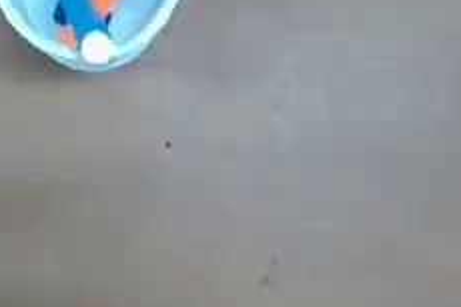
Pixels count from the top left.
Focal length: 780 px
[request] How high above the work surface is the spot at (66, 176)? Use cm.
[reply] ~0.0 cm
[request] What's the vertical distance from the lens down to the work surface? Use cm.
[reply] ~46.3 cm
